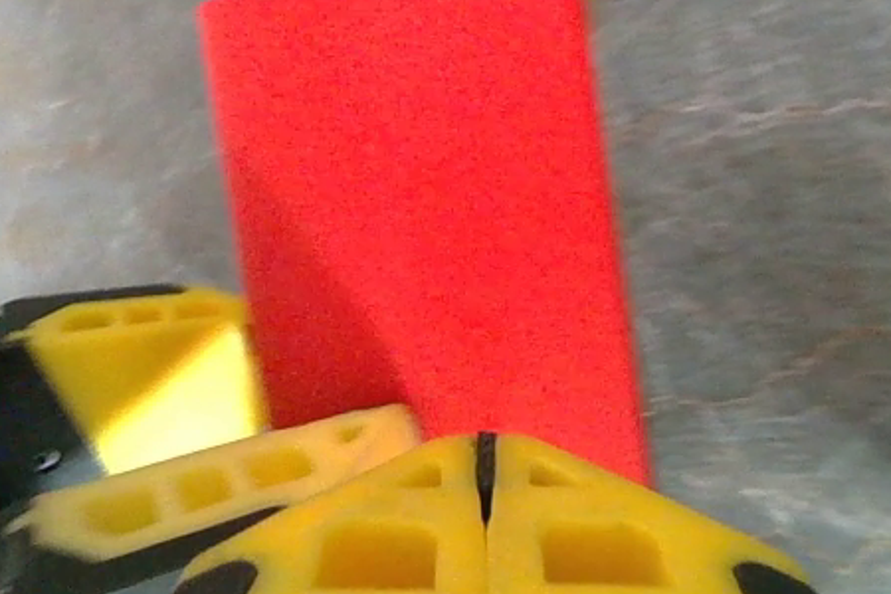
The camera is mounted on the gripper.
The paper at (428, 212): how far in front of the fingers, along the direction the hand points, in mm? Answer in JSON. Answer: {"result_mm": 58}
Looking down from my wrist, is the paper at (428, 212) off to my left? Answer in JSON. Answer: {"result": true}
